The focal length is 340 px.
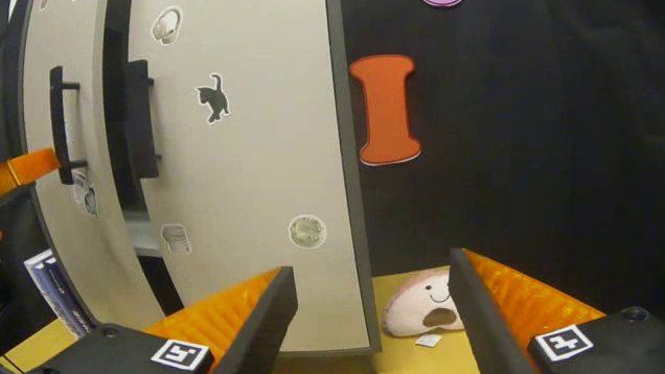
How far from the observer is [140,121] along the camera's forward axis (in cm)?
32.1

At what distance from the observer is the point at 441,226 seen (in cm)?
92.5

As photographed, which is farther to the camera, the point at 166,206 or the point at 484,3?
the point at 484,3

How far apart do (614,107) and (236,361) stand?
991 mm

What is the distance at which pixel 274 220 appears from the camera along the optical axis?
381mm

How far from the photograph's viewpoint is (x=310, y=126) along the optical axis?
0.349 metres

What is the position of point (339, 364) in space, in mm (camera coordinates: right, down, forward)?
(4, 414, 593)

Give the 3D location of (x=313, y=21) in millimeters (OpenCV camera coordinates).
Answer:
(-24, -199, 315)

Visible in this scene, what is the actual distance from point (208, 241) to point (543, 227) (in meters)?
1.006

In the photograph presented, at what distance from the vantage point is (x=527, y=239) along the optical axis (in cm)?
95.9

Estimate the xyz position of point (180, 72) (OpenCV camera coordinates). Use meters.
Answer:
(-0.174, -0.136, 0.326)

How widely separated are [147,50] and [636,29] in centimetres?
102.5

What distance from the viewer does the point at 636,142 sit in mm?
599

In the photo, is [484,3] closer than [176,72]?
No

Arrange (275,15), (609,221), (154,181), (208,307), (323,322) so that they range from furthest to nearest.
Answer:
(609,221), (323,322), (154,181), (275,15), (208,307)

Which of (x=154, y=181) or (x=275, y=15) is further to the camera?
(x=154, y=181)

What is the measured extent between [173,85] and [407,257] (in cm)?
82.4

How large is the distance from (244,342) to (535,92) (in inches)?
38.90

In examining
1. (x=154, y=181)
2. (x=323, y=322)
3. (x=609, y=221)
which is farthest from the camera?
(x=609, y=221)

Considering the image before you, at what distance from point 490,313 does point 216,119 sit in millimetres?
331

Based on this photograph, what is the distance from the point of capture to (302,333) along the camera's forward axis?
0.437m

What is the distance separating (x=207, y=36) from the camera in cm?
31.5

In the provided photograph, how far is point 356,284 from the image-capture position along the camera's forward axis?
41.0 cm
